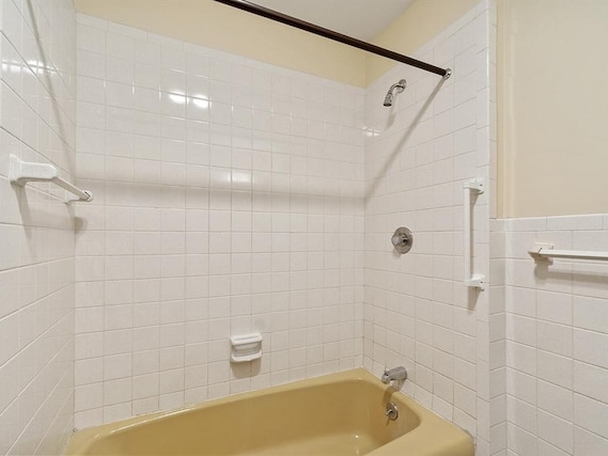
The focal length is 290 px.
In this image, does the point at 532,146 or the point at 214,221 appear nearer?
the point at 532,146

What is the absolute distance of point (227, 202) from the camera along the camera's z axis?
1530 millimetres

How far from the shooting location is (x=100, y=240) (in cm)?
131

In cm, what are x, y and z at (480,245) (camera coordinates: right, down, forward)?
(72, 7, 117)

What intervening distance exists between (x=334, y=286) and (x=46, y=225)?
1386 mm

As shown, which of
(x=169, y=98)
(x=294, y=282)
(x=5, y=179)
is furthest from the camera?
(x=294, y=282)

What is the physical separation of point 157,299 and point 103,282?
9.5 inches

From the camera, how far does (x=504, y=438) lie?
115 cm

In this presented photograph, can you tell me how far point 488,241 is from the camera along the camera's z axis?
3.72ft

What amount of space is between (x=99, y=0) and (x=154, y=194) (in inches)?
36.1

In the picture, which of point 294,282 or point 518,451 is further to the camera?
point 294,282

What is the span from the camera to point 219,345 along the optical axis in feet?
4.96

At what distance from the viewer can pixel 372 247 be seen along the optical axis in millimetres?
1802

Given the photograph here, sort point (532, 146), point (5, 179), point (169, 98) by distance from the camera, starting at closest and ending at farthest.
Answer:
point (5, 179), point (532, 146), point (169, 98)

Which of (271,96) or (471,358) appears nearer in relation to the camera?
(471,358)

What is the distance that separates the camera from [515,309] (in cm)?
113

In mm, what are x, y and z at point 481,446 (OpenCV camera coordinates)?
(714, 882, 1151)

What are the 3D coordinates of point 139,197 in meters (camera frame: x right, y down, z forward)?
(-0.78, -0.15, 1.38)

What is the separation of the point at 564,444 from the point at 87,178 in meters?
2.13

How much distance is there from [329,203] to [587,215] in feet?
3.78

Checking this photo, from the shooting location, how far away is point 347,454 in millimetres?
1596

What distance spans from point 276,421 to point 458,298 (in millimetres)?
1163

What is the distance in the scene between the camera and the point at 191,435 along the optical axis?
141cm
